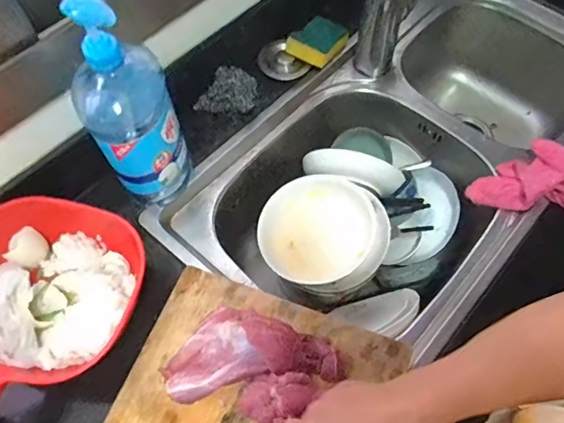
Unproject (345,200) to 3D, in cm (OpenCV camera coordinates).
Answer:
(9.8, -1.6, 70.9)

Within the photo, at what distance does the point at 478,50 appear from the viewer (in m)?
0.924

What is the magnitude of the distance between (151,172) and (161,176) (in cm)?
2.3

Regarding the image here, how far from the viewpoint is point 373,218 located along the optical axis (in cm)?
69.9

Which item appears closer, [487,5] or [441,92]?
[487,5]

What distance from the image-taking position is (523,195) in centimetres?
62.4

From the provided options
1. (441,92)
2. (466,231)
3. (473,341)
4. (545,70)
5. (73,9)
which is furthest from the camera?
(441,92)

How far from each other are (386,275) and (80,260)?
449 mm

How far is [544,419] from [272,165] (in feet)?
2.148

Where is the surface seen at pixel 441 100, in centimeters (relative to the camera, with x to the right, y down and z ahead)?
(34.4, -23.7, 100.6)

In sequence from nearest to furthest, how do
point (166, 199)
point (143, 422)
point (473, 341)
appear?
point (473, 341)
point (143, 422)
point (166, 199)

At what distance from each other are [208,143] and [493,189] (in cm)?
42.1

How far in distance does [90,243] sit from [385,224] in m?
0.406

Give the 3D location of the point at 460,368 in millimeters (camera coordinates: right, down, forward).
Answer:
(145, 127, 367)

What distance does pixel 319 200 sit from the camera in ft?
2.350

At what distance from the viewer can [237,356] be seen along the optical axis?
0.508m

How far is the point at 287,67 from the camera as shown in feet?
2.498

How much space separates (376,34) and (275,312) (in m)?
0.469

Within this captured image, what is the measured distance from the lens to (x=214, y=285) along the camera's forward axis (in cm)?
57.7

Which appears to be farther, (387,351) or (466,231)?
(466,231)

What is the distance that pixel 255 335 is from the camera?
20.46 inches

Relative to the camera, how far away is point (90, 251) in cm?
58.2
